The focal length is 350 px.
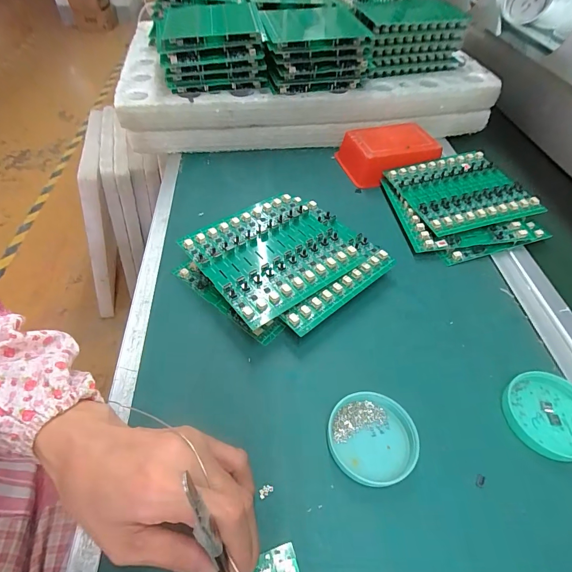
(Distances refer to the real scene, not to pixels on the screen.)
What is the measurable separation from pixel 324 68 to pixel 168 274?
1.194ft

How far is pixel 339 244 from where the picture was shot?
366 mm

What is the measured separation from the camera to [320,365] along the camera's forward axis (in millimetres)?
310

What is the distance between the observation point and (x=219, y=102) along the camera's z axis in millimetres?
485

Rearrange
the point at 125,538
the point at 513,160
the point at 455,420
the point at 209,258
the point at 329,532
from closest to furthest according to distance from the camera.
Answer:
the point at 125,538, the point at 329,532, the point at 455,420, the point at 209,258, the point at 513,160

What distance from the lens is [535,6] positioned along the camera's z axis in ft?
3.40

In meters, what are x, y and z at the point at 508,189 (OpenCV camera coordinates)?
(0.268, -0.117, 0.436)

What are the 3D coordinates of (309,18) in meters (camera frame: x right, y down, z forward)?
(0.036, -0.430, 0.570)

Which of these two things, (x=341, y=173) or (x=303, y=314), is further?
(x=341, y=173)

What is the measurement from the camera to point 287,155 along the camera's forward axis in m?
0.54

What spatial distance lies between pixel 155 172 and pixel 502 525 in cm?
88.8

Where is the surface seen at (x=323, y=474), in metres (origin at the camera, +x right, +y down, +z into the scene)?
(0.026, 0.135, 0.254)

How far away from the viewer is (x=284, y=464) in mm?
257

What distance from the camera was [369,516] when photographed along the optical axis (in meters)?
0.24

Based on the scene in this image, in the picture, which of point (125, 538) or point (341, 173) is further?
point (341, 173)

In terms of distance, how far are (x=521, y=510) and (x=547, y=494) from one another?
0.02 m

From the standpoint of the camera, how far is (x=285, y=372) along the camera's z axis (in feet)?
1.00

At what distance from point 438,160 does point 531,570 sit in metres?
0.43

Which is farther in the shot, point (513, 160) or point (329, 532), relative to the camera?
point (513, 160)

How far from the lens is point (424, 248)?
1.305 feet

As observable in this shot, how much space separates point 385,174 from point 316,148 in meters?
0.13

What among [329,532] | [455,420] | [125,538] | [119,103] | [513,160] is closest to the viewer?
[125,538]

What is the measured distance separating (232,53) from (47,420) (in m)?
0.48
